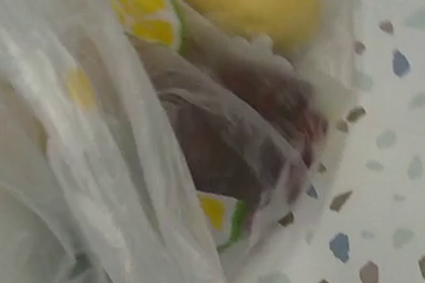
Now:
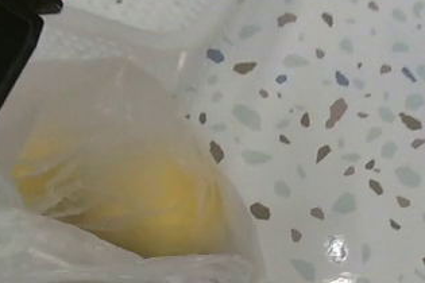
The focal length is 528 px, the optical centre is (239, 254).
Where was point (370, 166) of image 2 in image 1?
out of view
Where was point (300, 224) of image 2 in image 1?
[367, 35]
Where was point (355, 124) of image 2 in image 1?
out of view
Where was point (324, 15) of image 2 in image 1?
out of view
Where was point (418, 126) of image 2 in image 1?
out of view
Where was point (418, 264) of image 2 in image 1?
out of view
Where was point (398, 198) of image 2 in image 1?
out of view
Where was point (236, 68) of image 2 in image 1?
out of view
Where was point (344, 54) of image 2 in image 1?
out of view
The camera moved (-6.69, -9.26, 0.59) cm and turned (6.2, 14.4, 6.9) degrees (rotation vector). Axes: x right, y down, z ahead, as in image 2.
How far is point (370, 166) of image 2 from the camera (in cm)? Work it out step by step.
Match in image 1: out of view, so can't triangulate
Depth ≈ 40.2 cm
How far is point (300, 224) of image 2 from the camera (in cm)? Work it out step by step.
Match in image 1: (367, 35)
Lens distortion: small
Without the rotation = (367, 35) rotated by (-6.2, -14.4, -6.9) degrees = (208, 98)
Shift in y = 98 − 224 = -126 px
Pixels from centre = 98 − 254 = -156 px
Depth = (focal length × move down − pixels from centre × move ahead) ÷ shift = (528 × (-9.26) − (-156) × 0.59) ÷ (-126) = (-4889.28 − (-92.04)) ÷ (-126) = -4797.24 ÷ (-126) = 38.1 cm
